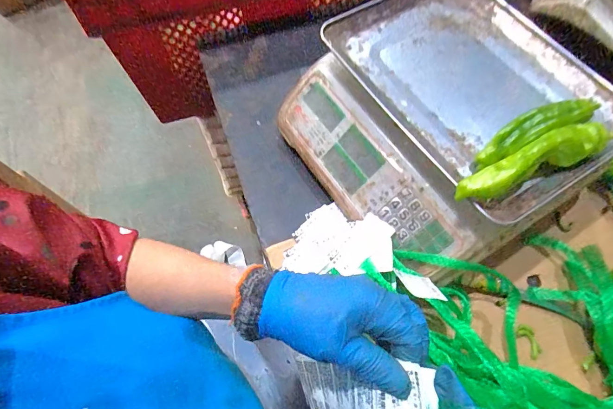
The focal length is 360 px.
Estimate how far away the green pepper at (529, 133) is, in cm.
39.8
